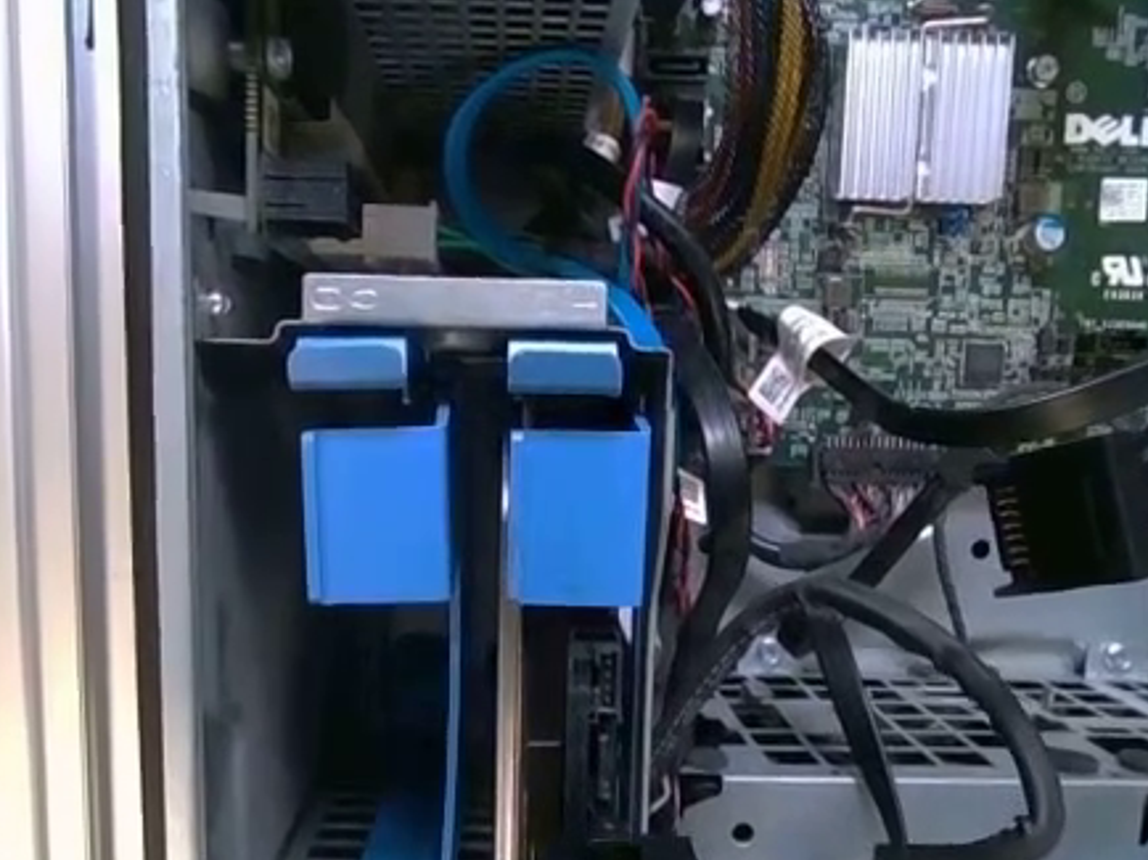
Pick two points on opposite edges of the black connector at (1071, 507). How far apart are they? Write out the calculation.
True size ≈ 1.3 cm
Opposite edges: (1063, 445), (1083, 586)
Apparent size = √((1083 − 1063)² + (586 − 445)²) = 142 px
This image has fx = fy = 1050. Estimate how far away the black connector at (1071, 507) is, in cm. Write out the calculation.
Distance from the camera = focal length × true size / apparent size = 1050 × 1.3 / 142 = 9.6 cm
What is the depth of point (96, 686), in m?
0.317
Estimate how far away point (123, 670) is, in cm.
31.7
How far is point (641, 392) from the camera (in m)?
0.156
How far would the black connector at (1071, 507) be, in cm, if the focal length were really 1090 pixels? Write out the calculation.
Distance from the camera = focal length × true size / apparent size = 1090 × 1.3 / 142 = 10.0 cm
